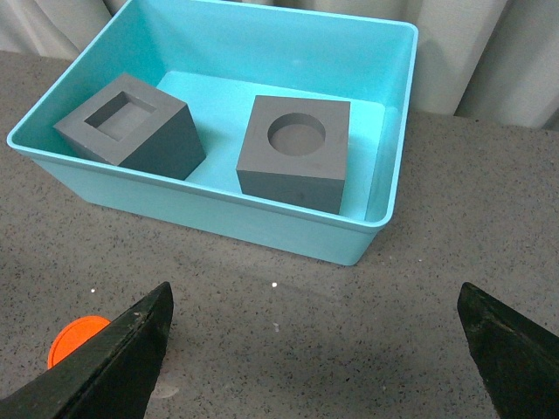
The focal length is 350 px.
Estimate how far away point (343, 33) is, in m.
0.37
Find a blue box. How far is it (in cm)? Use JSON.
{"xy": [214, 54], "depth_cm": 43.7}
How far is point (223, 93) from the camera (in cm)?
45.0
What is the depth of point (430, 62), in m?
0.38
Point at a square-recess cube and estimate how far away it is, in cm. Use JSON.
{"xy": [131, 126], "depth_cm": 33.5}
